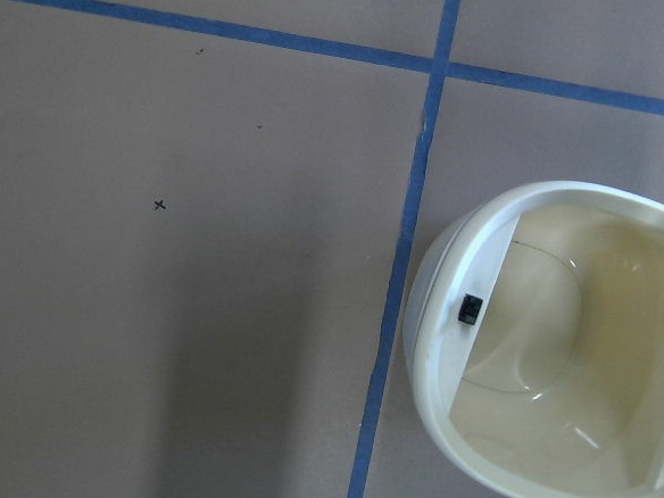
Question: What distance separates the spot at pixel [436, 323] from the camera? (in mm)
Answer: 216mm

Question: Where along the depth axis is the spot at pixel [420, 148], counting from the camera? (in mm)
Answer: 350mm

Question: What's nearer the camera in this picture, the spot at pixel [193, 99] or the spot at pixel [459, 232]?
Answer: The spot at pixel [459, 232]

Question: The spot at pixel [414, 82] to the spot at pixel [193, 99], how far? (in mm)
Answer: 149mm

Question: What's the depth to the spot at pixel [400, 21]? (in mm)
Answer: 350mm

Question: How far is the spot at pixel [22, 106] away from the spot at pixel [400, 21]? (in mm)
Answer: 264mm

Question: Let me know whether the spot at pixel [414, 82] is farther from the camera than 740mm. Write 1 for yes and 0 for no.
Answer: 0

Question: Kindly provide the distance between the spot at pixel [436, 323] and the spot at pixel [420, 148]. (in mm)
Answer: 166mm

